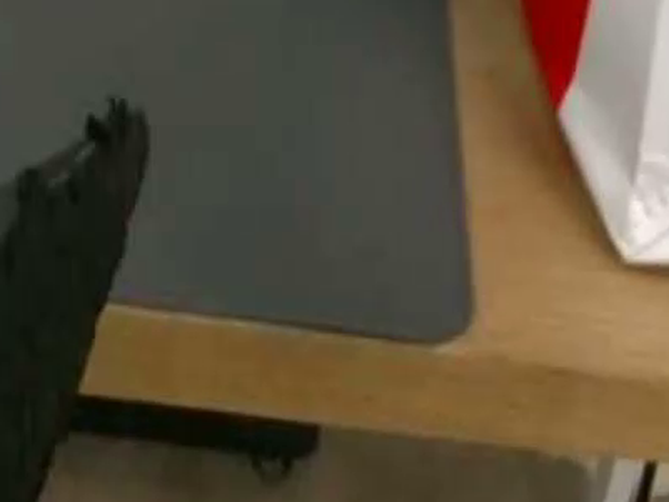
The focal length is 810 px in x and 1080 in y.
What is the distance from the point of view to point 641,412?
0.694 feet

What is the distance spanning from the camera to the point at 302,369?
0.21 meters

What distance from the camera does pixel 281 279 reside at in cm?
22.4

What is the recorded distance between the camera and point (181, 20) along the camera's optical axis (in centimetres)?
34.6

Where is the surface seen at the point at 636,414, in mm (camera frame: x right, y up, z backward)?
(81, -33, -212)

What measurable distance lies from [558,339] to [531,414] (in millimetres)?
16

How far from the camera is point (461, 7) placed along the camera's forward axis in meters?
0.39

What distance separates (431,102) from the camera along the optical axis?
0.31 m

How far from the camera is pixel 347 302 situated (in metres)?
0.22

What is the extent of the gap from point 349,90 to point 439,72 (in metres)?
0.04

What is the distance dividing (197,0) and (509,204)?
0.17 m

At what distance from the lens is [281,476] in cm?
130.0

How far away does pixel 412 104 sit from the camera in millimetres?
306

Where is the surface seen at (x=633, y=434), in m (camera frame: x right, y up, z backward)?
(0.081, -0.037, -0.215)

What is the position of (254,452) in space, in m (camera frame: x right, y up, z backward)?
(-0.121, -0.235, -1.320)

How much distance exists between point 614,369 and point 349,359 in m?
0.07

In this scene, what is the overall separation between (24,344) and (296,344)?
0.11 metres
